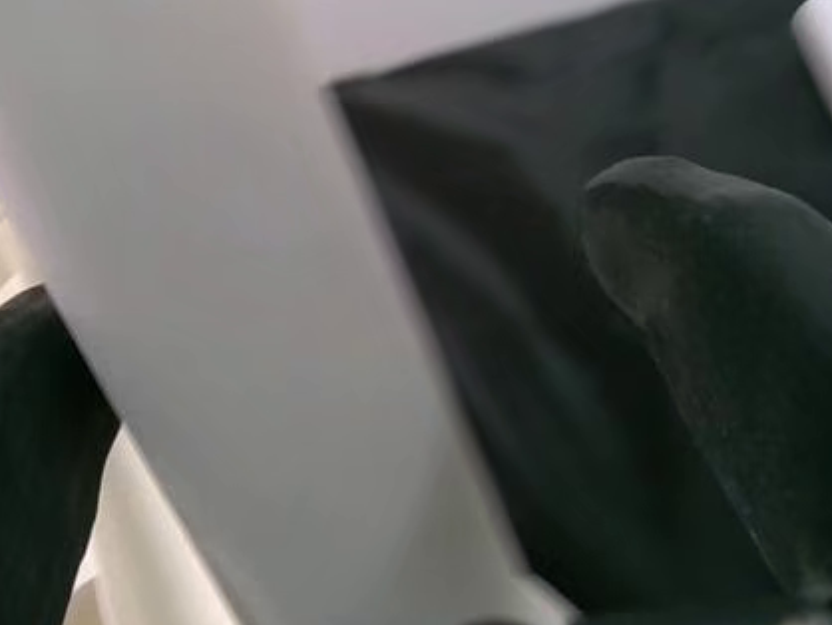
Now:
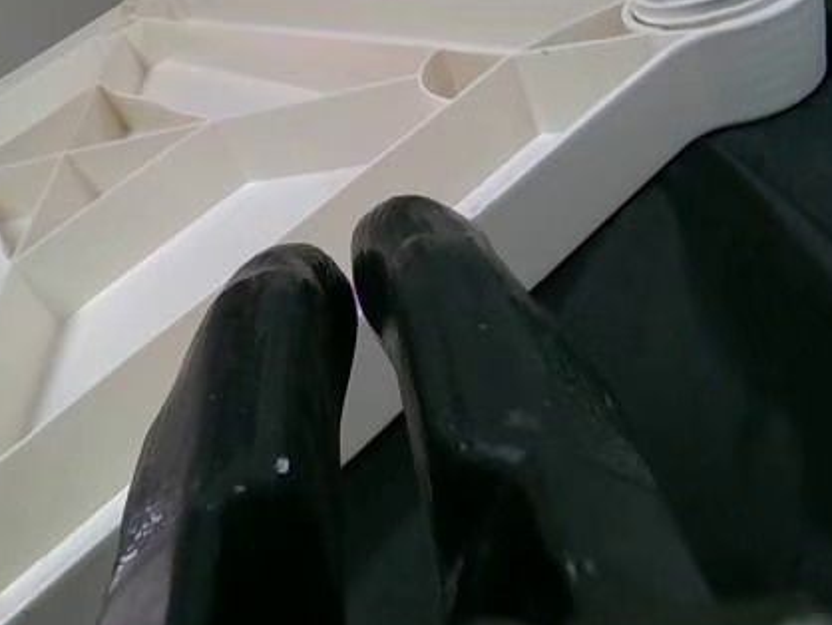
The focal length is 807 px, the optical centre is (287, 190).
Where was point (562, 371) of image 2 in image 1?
on the gripper
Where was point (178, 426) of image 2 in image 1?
on the gripper
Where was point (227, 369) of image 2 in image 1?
on the gripper
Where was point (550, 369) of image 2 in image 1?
on the gripper
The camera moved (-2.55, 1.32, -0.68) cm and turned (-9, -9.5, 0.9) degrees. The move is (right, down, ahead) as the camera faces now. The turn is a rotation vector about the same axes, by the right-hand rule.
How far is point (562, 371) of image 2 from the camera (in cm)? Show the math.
Match in image 1: it moves with the camera, so can't triangulate
Depth by eye: about 6.4 cm
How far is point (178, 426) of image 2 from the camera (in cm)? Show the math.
Match in image 1: it moves with the camera, so can't triangulate
Depth by eye: about 6.6 cm
